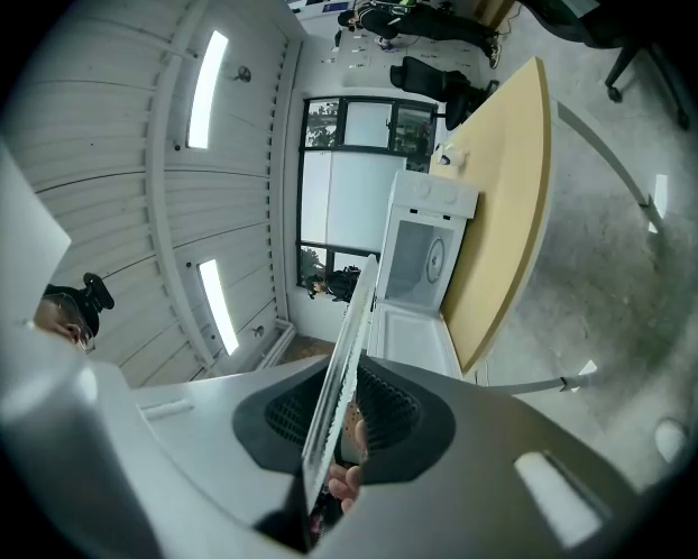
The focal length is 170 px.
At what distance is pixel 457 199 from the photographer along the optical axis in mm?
375

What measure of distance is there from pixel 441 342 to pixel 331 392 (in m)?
0.444

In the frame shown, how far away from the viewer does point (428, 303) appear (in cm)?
58.2

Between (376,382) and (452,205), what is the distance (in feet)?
1.556

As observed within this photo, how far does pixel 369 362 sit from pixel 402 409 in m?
0.032

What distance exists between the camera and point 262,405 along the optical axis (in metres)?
0.052

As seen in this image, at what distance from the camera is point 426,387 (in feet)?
0.217

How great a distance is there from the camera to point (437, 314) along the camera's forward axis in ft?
1.729

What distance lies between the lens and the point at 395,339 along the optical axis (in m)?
0.448

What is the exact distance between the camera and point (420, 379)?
0.072 meters

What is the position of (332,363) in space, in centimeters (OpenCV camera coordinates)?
(-0.9, 4.8, 9.2)

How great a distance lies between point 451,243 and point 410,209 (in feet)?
0.552

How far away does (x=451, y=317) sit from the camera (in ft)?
1.566

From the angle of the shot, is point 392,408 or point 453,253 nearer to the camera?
point 392,408

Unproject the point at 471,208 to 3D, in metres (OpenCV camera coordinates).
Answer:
(0.330, -0.190, 0.374)

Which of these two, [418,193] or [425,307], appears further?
[425,307]

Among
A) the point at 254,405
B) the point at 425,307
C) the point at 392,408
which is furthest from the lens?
the point at 425,307

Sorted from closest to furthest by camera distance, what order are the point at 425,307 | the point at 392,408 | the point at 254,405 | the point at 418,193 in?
the point at 254,405 < the point at 392,408 < the point at 418,193 < the point at 425,307

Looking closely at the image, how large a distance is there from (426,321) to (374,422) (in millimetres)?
481

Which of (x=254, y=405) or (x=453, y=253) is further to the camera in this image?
(x=453, y=253)

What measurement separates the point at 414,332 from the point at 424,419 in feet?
1.515

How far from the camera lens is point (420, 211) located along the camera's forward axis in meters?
0.437

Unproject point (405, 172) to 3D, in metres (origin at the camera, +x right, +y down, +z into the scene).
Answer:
(0.148, -0.279, 0.384)
